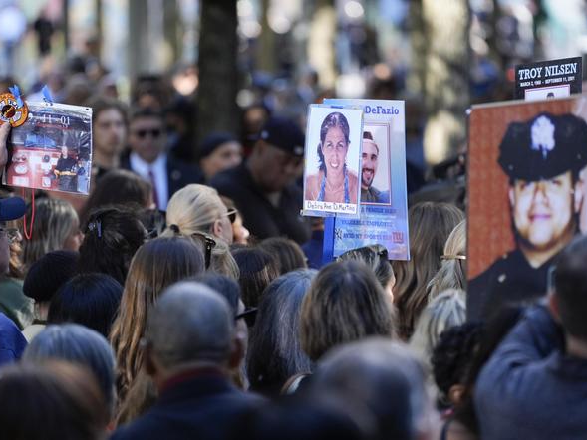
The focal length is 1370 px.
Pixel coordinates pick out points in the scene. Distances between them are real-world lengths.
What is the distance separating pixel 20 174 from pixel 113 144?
4592mm

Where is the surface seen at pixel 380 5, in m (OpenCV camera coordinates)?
(2.72, -6.74, 42.82)

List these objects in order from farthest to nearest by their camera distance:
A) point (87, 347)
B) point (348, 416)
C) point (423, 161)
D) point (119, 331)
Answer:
point (423, 161) → point (119, 331) → point (87, 347) → point (348, 416)

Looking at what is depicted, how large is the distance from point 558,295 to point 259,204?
6.33 m

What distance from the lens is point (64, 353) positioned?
4633 millimetres

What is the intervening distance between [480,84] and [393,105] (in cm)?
1557

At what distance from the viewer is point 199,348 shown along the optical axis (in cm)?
412

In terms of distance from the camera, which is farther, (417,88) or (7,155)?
(417,88)

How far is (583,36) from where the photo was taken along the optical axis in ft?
119

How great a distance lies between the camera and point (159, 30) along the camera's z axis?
45.0 meters

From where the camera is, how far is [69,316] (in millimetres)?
5924

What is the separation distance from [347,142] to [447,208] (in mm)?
1170

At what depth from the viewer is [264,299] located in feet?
19.4

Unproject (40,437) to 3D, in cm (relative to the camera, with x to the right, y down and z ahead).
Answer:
(-65, 56, 349)

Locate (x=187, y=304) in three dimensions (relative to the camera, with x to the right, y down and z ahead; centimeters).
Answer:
(-32, 26, 416)

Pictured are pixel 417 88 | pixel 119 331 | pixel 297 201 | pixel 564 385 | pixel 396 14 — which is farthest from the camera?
pixel 396 14

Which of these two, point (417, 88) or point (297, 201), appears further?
point (417, 88)

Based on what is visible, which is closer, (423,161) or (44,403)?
(44,403)

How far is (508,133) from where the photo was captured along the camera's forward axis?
4567 millimetres

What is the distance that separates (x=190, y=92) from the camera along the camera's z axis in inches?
739

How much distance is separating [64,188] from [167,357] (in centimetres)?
263

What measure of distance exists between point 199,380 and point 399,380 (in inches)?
36.2

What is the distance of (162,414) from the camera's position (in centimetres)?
397
